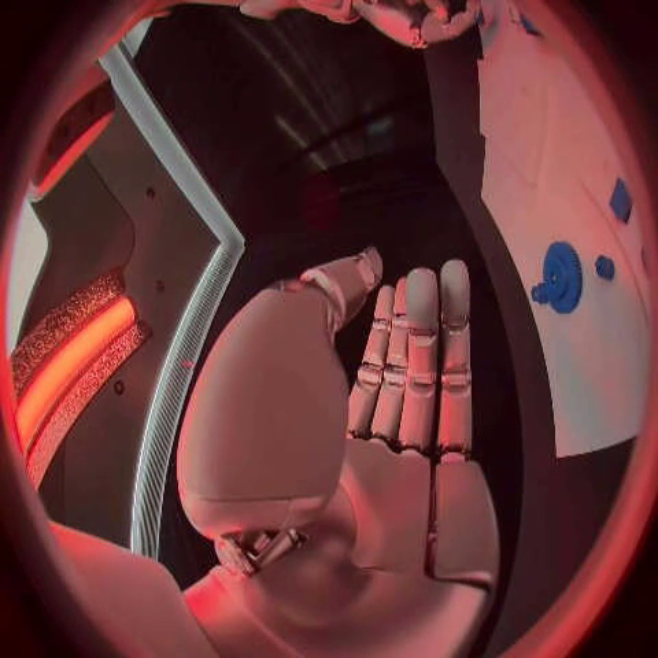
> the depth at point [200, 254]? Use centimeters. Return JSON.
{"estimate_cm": 150.8}
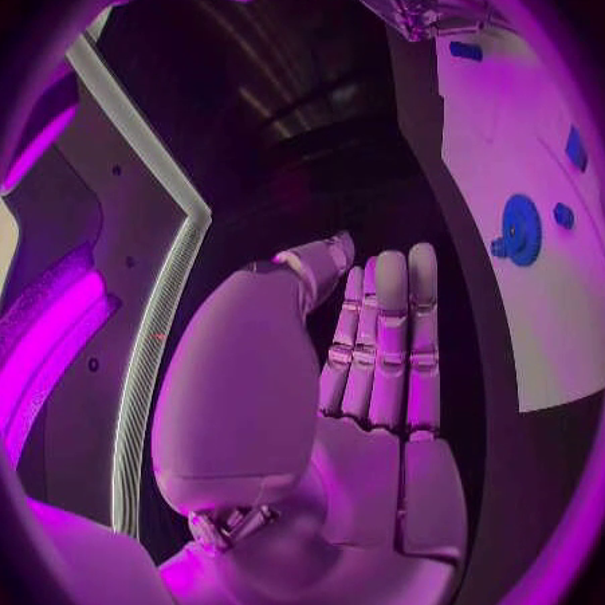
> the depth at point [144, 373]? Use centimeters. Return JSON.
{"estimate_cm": 122.6}
